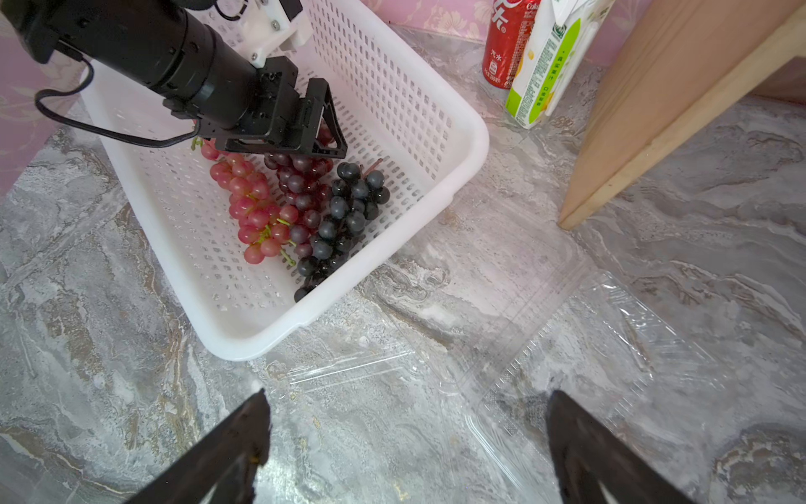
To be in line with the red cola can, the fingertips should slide 4.1 inches right.
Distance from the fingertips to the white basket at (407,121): 10.8 inches.
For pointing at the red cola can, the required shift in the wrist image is up.
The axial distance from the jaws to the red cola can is 12.3 inches.
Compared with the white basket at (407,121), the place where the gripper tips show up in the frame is lower.
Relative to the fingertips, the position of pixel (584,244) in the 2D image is higher.
